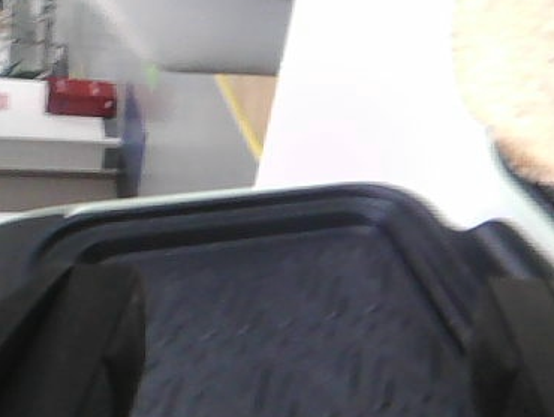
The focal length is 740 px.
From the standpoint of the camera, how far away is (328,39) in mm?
558

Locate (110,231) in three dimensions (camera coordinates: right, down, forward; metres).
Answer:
(-0.059, 0.008, 0.265)

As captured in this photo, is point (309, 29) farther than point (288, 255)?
Yes

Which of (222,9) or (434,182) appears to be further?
(222,9)

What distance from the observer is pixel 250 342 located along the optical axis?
23.2 centimetres

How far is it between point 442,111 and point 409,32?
0.06m

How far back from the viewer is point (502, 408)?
9.8cm

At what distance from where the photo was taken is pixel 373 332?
0.24 meters

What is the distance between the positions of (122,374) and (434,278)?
0.17 m

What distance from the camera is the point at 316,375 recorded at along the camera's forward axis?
22.2 centimetres

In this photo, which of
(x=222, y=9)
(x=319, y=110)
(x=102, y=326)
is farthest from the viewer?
(x=222, y=9)

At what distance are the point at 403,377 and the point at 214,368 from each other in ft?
0.18

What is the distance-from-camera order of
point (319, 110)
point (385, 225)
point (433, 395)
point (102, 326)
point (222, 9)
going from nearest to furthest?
point (102, 326), point (433, 395), point (385, 225), point (319, 110), point (222, 9)

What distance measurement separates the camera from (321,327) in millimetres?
241

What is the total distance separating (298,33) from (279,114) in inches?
3.04

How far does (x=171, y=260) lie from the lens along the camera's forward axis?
0.27 meters

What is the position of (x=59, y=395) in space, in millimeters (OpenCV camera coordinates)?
(-25, 21, 88)

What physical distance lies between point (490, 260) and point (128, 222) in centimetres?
13.5

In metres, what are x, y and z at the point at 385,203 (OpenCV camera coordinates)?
(0.043, -0.002, 0.292)

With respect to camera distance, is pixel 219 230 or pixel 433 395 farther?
pixel 219 230

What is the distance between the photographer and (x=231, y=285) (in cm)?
25.4

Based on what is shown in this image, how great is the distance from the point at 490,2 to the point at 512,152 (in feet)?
0.12

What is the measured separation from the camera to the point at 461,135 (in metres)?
0.40
